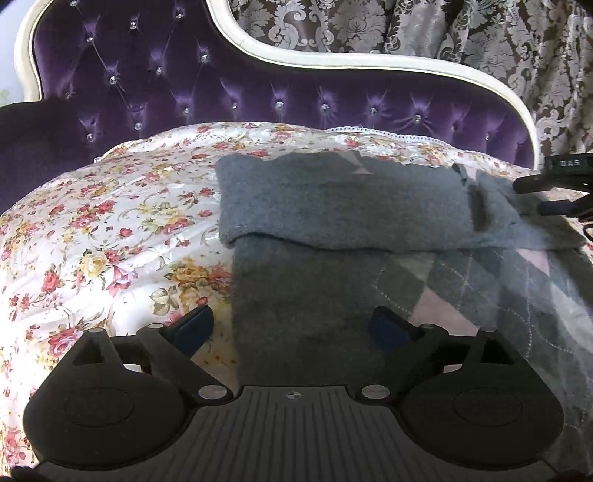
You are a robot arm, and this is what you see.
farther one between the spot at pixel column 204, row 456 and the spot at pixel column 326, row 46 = the spot at pixel column 326, row 46
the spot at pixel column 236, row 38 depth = 0.435 meters
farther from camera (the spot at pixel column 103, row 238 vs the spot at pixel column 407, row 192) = the spot at pixel column 407, row 192
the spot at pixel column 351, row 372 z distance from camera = 0.110 meters
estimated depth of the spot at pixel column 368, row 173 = 0.291 meters
